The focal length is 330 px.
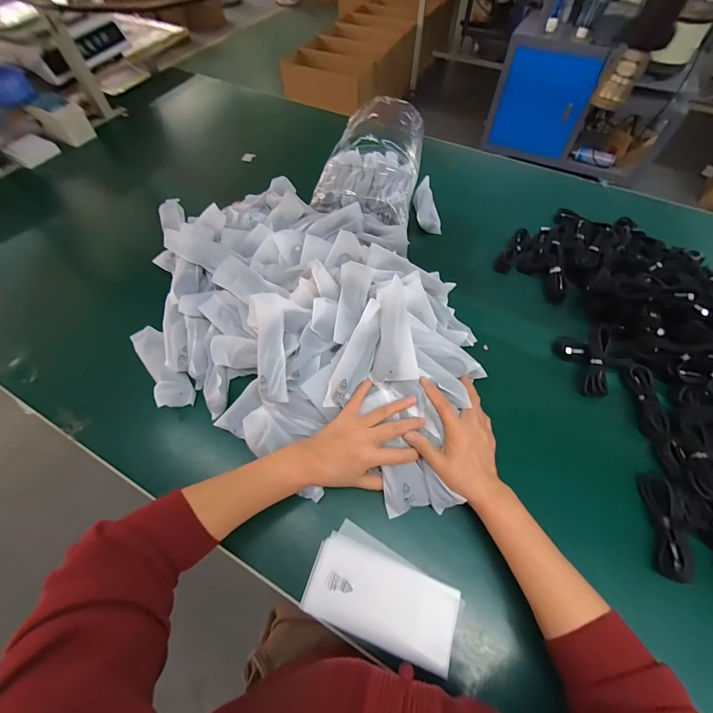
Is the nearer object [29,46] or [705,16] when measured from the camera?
[29,46]

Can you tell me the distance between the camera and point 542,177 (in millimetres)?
795

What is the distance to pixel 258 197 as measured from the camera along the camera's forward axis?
27.36 inches

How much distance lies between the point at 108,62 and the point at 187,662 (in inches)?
60.83

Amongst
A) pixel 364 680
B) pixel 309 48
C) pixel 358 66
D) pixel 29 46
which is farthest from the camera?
pixel 358 66

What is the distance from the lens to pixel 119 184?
3.303ft

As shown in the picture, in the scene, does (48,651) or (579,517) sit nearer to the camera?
(48,651)

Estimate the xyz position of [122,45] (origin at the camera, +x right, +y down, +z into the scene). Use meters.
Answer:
(-0.689, -0.918, 0.965)

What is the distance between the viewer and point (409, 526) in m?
0.416

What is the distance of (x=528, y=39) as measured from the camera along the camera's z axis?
1612 mm

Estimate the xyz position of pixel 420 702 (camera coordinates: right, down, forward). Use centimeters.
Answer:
(4.9, 26.3, 24.9)

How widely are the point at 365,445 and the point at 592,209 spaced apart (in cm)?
82.4

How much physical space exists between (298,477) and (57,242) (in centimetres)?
98.7

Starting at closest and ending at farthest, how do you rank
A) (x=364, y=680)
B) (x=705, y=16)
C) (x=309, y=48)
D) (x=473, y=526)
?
(x=364, y=680) → (x=473, y=526) → (x=705, y=16) → (x=309, y=48)

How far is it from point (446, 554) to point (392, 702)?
0.175 meters

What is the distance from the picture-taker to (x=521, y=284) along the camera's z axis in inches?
24.88

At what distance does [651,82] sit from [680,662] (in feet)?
7.424

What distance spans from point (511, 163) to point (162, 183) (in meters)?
1.112

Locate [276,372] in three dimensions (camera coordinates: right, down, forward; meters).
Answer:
(-0.104, 0.021, 0.429)

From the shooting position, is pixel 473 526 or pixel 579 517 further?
pixel 579 517

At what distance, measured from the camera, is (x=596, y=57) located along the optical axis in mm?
1509

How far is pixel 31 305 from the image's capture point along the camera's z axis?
86.0 centimetres

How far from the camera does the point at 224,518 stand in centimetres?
35.9
